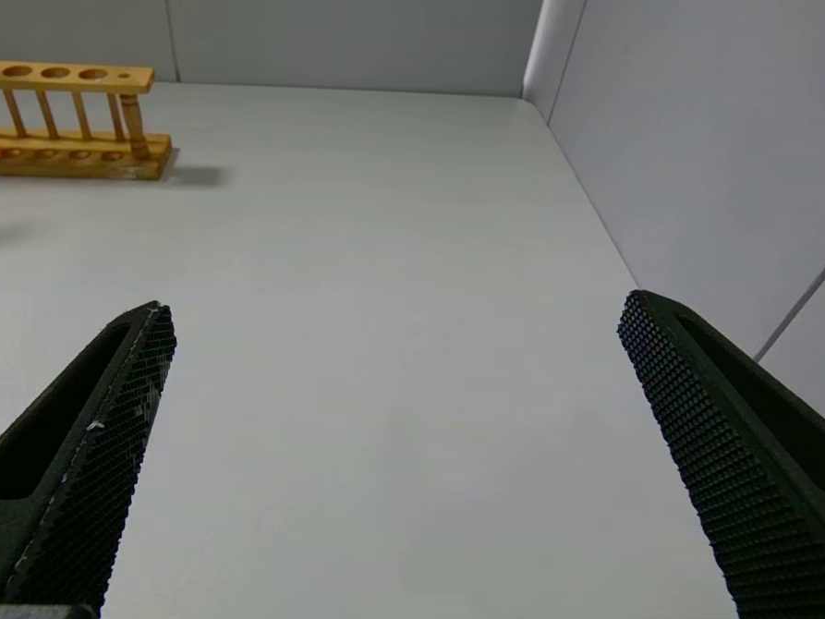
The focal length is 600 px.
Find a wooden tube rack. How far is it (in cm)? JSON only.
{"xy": [122, 153], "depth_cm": 53.5}
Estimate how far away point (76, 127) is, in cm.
59.8
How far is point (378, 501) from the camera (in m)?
0.312
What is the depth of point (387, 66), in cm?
67.8
